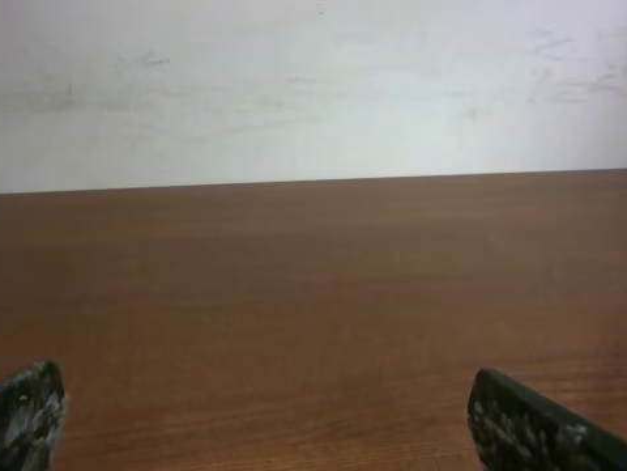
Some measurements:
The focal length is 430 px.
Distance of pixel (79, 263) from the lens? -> Estimated at 0.421 meters.
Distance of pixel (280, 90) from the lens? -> Estimated at 0.571 meters.
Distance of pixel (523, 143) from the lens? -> Estimated at 0.694 meters.
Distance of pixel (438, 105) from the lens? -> Estimated at 0.632 meters.
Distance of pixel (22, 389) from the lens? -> Estimated at 0.073 meters.
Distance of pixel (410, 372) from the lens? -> Estimated at 0.330 meters.
